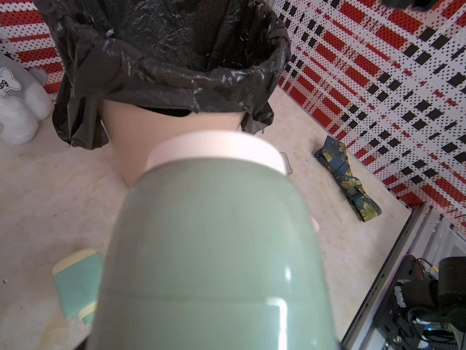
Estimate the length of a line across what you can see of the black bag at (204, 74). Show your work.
Real size ≈ 19.8 cm
Edges: (65, 74), (280, 74)
Size in pixels = 280 − 65 = 215 px
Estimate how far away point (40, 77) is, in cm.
45.0
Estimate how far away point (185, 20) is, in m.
0.297
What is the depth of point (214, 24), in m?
0.293
